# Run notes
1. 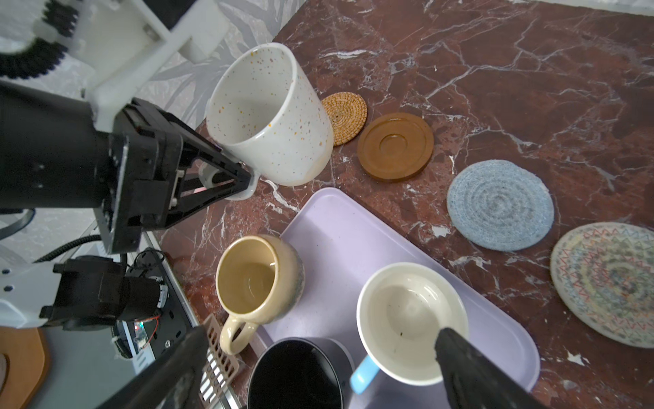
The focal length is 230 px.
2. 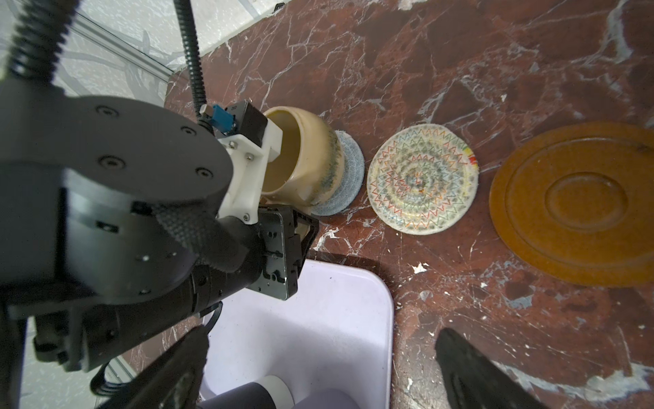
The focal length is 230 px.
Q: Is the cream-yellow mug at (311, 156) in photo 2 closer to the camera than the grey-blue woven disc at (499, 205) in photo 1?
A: yes
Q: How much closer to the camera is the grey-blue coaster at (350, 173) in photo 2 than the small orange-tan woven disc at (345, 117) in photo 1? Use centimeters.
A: 12.6 cm
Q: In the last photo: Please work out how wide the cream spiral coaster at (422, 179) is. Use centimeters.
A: approximately 10.7 cm
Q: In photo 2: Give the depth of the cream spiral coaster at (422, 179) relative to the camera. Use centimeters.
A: approximately 23.2 cm
